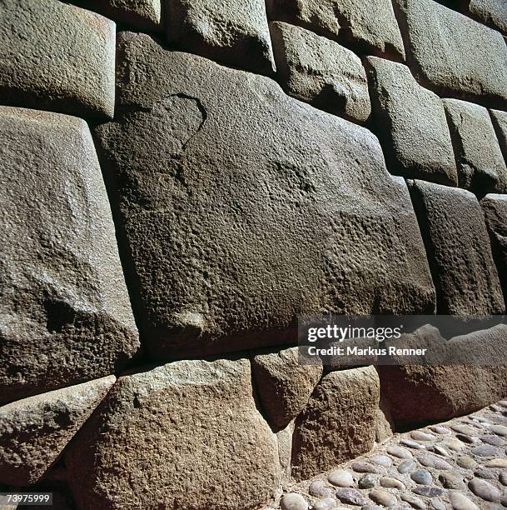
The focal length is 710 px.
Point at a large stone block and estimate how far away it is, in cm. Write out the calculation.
Position in the image: (248, 208)
Edges: (118, 116), (423, 311)
Apparent span = sqrt((423 - 118)**2 + (311 - 116)**2) = 362 px
Actual span ~ 131.1 cm
Depth = focal length * actual span / apparent span = 710 * 131.1 / 362 = 257.1 cm
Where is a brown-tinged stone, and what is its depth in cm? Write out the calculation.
Position in the image: (336, 422)
Edges: (298, 479), (372, 367)
Apparent span = sqrt((372 - 298)**2 + (479 - 367)**2) = 134 px
Actual span ~ 50.5 cm
Depth = focal length * actual span / apparent span = 710 * 50.5 / 134 = 267.6 cm
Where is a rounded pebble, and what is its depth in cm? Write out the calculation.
Position in the image: (382, 497)
Edges: (370, 492), (395, 502)
Apparent span = sqrt((395 - 370)**2 + (502 - 492)**2) = 27 px
Actual span ~ 9.6 cm
Depth = focal length * actual span / apparent span = 710 * 9.6 / 27 = 252.4 cm
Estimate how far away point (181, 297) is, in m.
2.382
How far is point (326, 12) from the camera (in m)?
3.184
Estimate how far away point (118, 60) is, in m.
2.567
